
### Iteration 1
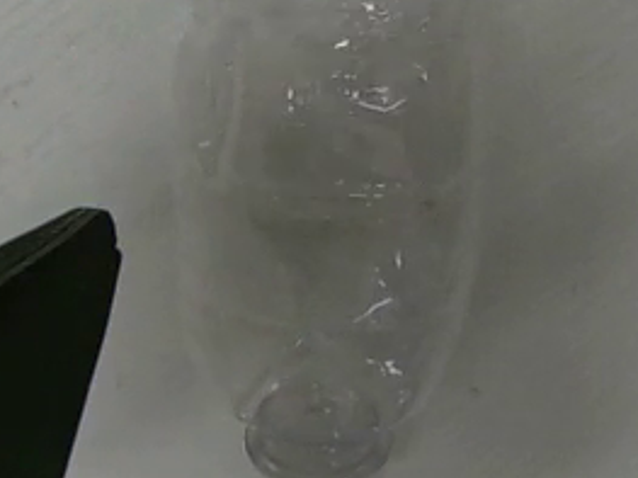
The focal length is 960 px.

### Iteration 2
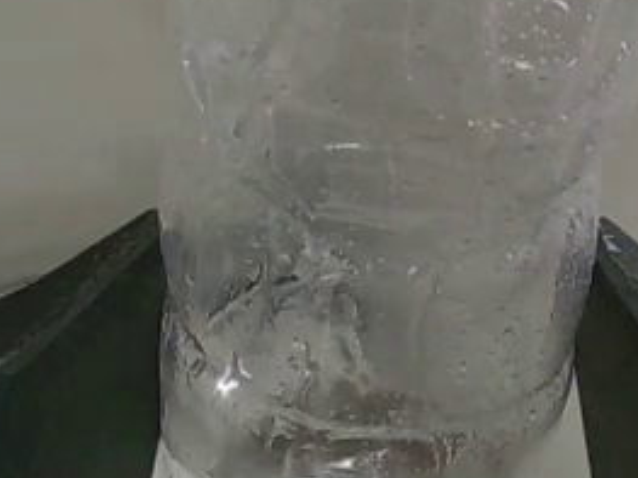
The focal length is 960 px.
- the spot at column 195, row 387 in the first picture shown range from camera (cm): 24.9
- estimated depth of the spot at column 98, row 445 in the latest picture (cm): 11.2
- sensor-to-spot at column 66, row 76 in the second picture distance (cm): 53.7
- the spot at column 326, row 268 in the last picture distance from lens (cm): 11.8
